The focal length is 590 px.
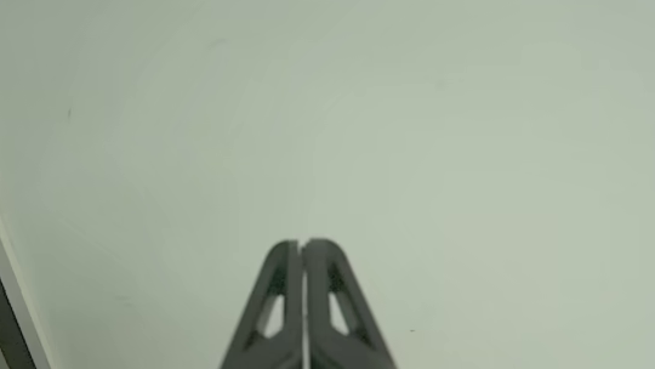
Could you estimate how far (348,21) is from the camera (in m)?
0.62

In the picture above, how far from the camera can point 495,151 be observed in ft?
2.25

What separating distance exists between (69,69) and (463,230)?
49.3 centimetres

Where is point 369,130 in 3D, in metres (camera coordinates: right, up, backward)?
(0.046, 0.061, -0.673)

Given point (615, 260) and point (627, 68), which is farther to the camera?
point (615, 260)

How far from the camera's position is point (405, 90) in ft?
2.14

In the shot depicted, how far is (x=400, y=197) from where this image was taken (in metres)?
0.71

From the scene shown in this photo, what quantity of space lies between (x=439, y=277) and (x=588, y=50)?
316mm

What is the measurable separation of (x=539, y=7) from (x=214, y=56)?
334 mm

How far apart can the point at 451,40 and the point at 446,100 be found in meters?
0.06

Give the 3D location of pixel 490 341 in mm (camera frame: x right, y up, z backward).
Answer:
(223, -215, -818)

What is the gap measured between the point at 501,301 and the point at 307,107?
1.205 feet

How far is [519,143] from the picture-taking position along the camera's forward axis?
68.1 cm

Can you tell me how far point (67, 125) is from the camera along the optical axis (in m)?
0.67

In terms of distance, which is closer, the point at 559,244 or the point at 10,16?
the point at 10,16

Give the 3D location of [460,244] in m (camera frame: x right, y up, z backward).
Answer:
(0.163, -0.074, -0.744)

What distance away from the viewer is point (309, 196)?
0.71m

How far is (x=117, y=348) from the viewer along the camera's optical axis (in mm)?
830

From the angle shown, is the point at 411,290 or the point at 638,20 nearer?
the point at 638,20

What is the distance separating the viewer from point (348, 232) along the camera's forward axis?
0.73 m

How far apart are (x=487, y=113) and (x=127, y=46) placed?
39.4 cm
